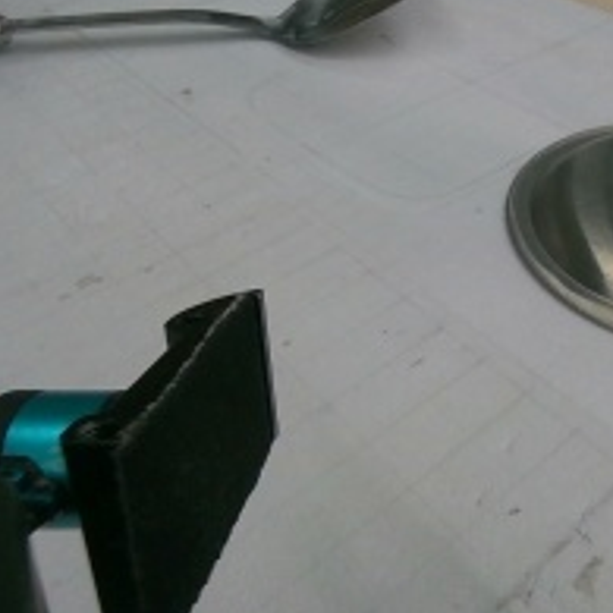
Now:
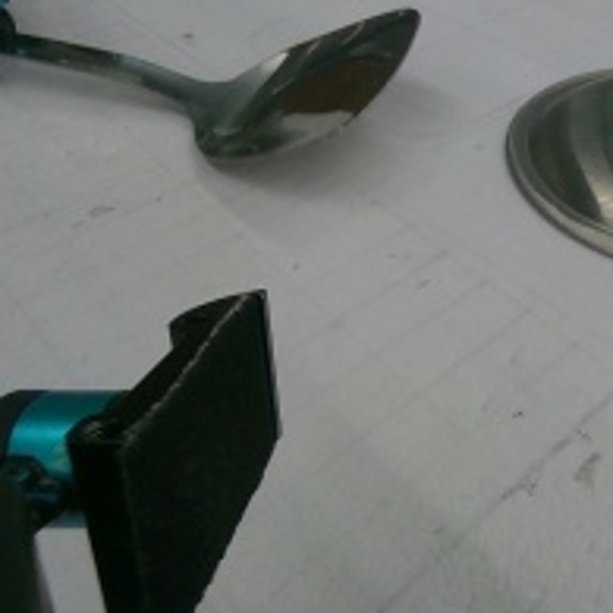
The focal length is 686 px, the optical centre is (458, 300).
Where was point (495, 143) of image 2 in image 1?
[494, 206]
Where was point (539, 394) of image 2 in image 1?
[537, 488]
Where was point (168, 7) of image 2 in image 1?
[168, 62]
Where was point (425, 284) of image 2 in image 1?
[420, 363]
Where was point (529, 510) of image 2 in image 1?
out of view
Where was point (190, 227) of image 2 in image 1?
[179, 300]
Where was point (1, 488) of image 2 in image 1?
on the gripper
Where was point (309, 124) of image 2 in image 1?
moved
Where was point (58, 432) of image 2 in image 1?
on the gripper
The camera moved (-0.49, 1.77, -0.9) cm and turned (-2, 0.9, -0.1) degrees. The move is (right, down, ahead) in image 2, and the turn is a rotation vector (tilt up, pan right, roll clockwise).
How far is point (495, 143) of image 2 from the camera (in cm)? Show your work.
In image 1: (494, 206)
Lens distortion: small
Corrected for the turn = (494, 206) rotated by (2, -0.9, 0.1) degrees = (484, 182)
Disparity in y = 182 - 143 = 39 px
Pixels from centre = 182 - 300 = -118 px
Depth = (focal length · move down - pixels from centre · move ahead) / disparity = (686 · 1.77 - (-118) · (-0.9)) / 39 = (1214.22 - 106.2) / 39 = 1108.02 / 39 = 28.4 cm
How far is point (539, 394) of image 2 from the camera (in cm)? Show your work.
In image 1: (537, 488)
Lens distortion: small
Corrected for the turn = (537, 488) rotated by (2, -0.9, 0.1) degrees = (525, 462)
Disparity in y = 462 - 394 = 68 px
Pixels from centre = 462 - 300 = 162 px
Depth = (focal length · move down - pixels from centre · move ahead) / disparity = (686 · 1.77 - 162 · (-0.9)) / 68 = (1214.22 - (-145.8)) / 68 = 1360.02 / 68 = 20.0 cm
